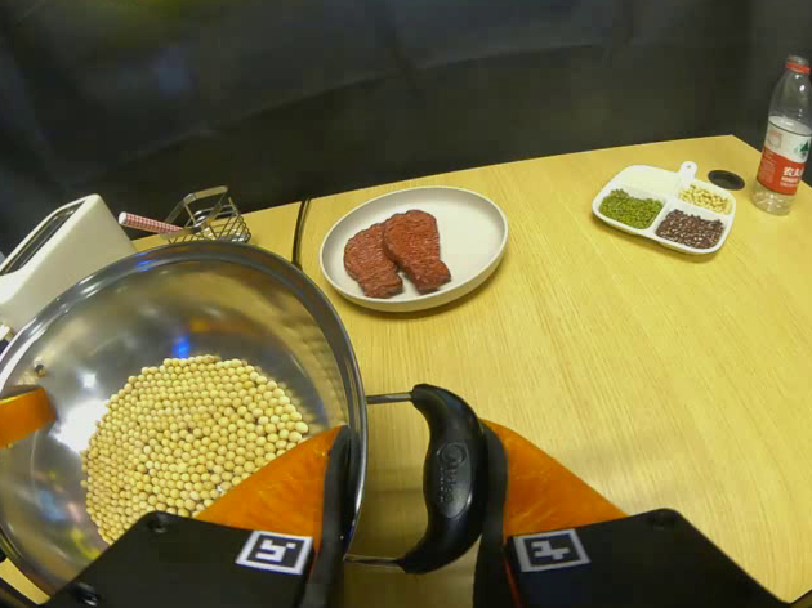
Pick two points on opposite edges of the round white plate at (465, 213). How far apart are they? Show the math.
True span ≈ 20.3 cm
Opposite edges: (320, 249), (504, 249)
Apparent span = 504 − 320 = 184 px
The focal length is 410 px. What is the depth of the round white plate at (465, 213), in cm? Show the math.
Depth = focal length × true span / apparent span = 410 × 20.3 / 184 = 45.2 cm
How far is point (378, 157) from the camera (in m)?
0.625
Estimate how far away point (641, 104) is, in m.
0.565
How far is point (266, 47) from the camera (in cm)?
49.6
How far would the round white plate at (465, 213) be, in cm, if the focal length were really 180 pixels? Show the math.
Depth = focal length × true span / apparent span = 180 × 20.3 / 184 = 19.9 cm
